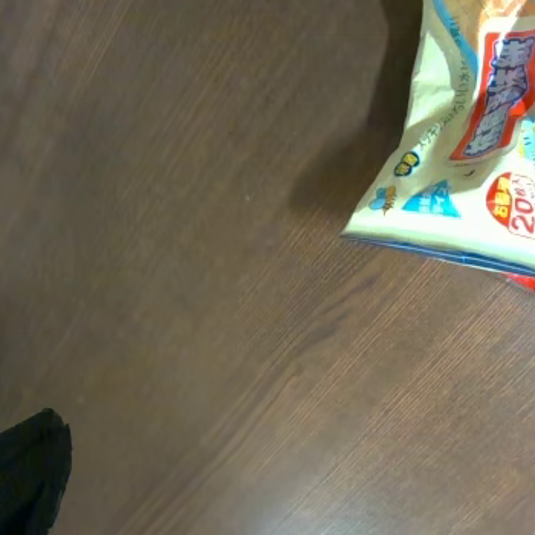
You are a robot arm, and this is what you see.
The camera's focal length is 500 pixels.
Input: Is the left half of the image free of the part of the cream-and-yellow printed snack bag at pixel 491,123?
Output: yes
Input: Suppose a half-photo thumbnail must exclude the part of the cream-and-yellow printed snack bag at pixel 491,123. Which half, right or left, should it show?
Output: left
